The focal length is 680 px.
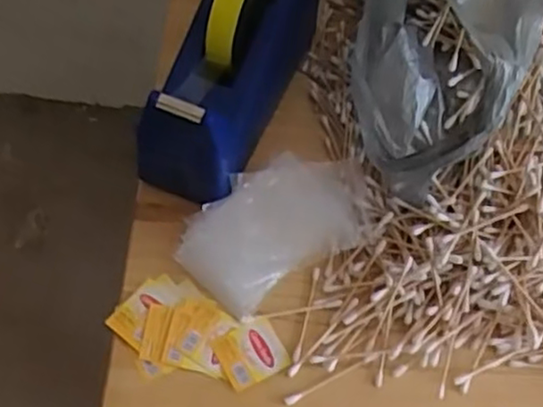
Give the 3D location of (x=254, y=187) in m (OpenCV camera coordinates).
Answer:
(-0.012, -0.011, 0.473)

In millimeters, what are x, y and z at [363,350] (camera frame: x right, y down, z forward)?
(61, 98, 456)

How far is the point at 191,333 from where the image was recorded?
0.453 metres

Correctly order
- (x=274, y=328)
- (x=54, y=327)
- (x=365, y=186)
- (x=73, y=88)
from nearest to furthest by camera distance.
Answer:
(x=274, y=328) → (x=365, y=186) → (x=54, y=327) → (x=73, y=88)

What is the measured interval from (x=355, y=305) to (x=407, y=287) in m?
0.037

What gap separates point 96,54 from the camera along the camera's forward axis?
1.058 metres

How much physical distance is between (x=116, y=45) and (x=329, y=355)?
0.751 metres

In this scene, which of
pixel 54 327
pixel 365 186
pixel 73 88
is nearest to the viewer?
pixel 365 186

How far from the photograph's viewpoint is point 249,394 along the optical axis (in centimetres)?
43.8

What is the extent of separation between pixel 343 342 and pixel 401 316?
44 mm

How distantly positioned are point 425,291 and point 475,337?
0.045 m

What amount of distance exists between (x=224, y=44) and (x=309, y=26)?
0.390 ft

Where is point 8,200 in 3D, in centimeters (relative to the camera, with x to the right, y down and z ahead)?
(-39.0, -0.5, 100.4)

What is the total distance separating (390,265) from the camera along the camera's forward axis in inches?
18.48

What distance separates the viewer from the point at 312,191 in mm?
484

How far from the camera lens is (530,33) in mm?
414

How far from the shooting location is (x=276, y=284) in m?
0.471

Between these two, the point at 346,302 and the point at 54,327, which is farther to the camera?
the point at 54,327

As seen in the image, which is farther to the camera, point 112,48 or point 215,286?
point 112,48

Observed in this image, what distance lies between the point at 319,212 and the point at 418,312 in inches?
3.76

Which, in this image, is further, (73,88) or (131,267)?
(73,88)

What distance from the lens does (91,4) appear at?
39.75 inches

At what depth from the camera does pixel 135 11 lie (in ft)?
3.387
